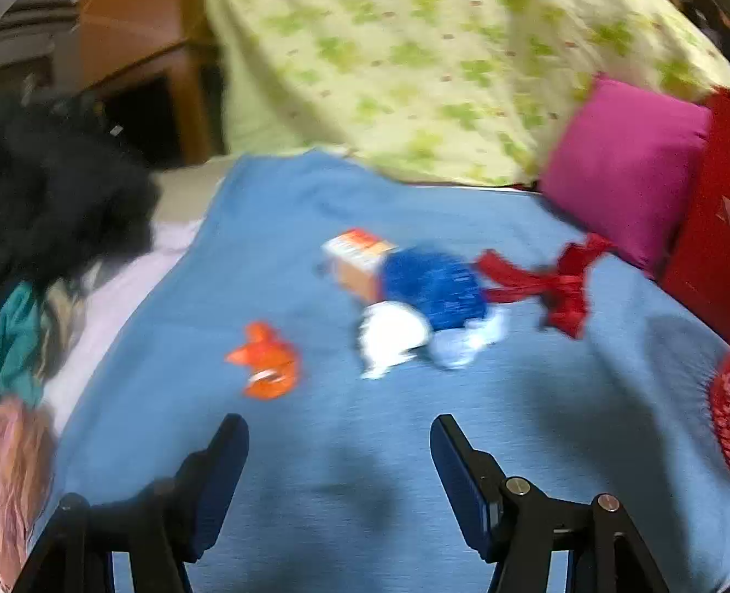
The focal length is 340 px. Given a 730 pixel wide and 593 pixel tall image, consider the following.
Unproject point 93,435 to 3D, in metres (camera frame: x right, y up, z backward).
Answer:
(-0.247, -0.121, -0.212)

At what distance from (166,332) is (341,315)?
0.641ft

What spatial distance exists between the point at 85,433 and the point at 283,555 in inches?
8.84

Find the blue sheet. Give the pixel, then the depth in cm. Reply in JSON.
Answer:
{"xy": [284, 505], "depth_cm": 18.2}

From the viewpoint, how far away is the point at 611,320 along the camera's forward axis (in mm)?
316

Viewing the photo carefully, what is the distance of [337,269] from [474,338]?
0.167 metres

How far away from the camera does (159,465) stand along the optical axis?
0.199m

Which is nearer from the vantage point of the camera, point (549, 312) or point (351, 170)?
point (549, 312)

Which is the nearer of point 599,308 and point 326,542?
point 326,542

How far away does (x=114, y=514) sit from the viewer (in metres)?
0.052

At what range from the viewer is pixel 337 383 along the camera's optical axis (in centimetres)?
26.8

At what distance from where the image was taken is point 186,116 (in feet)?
2.398

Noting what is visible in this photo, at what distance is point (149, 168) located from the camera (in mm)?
798

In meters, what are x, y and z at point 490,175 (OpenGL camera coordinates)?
(0.322, 0.314, -0.783)

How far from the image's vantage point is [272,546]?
6.23 inches

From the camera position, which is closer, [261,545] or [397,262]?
[261,545]

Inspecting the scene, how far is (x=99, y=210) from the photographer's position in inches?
14.43

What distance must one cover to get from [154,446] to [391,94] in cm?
94.0
